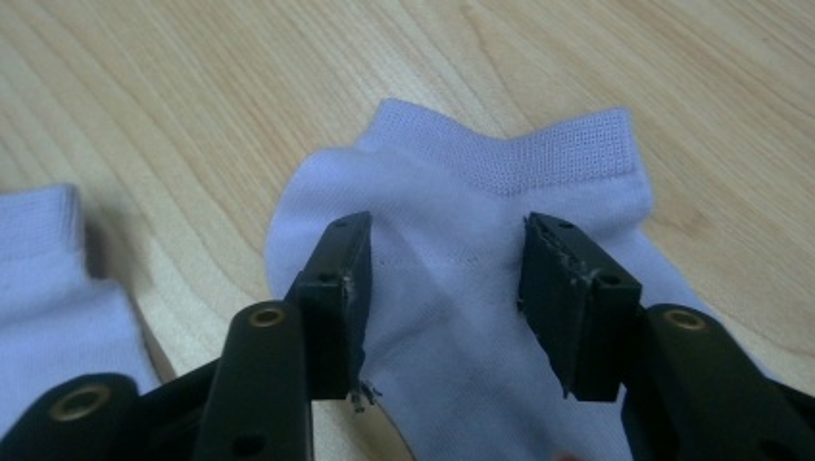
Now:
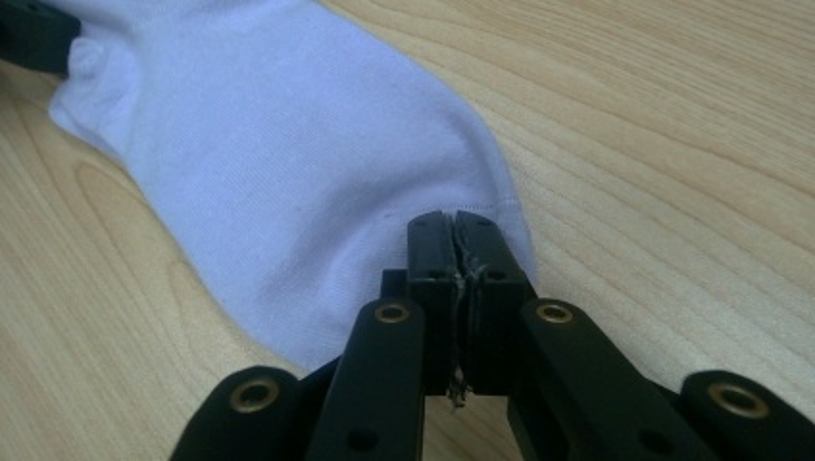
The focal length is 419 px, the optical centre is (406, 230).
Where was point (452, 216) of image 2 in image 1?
moved
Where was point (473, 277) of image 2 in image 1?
on the gripper
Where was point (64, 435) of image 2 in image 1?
out of view
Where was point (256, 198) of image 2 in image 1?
out of view
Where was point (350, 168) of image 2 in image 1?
out of view
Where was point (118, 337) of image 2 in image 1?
out of view
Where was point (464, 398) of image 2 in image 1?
on the gripper
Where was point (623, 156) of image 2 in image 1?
out of view
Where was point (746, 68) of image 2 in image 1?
out of view
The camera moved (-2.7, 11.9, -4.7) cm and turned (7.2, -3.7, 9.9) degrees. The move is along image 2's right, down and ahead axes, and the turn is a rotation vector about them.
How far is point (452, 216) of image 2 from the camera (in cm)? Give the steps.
Match in image 1: it moved, so can't triangulate
Depth by eye ≈ 9.9 cm
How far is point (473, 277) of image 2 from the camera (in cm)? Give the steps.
Match in image 1: it moves with the camera, so can't triangulate
Depth by eye ≈ 7.7 cm
